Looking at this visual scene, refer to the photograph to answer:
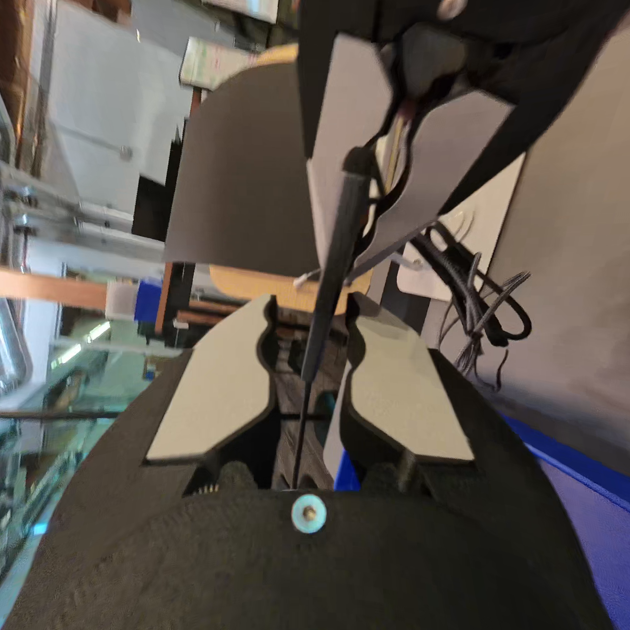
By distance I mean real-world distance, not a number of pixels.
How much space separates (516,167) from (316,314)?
0.381 metres

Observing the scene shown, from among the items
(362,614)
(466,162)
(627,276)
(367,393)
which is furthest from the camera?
(627,276)

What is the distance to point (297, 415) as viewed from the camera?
1.841 meters

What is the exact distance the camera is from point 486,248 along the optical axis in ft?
1.207

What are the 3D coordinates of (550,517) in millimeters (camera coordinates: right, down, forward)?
(44, 38, 52)

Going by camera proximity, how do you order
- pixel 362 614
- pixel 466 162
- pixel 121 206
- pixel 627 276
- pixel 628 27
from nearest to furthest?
pixel 362 614 < pixel 466 162 < pixel 627 276 < pixel 628 27 < pixel 121 206

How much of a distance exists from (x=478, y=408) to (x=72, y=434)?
5657mm

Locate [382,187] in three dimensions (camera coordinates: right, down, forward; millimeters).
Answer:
(47, -87, 194)

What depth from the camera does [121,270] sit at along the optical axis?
333.0 cm

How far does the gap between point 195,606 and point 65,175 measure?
16.142ft

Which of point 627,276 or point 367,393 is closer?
point 367,393

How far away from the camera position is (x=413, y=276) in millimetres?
479

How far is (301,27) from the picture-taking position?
96 mm

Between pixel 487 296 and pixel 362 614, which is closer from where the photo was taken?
pixel 362 614

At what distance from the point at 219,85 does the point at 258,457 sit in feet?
1.812

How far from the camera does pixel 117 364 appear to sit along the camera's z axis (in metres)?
4.709

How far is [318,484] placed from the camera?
6.619ft

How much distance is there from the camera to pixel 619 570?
0.732ft

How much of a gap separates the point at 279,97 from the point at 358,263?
360 mm

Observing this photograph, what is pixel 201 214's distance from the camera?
0.454 meters

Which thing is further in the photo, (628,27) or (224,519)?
(628,27)

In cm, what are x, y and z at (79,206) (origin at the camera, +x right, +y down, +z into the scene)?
(-284.2, -131.1, 336.3)

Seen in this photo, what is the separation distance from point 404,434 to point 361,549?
27mm
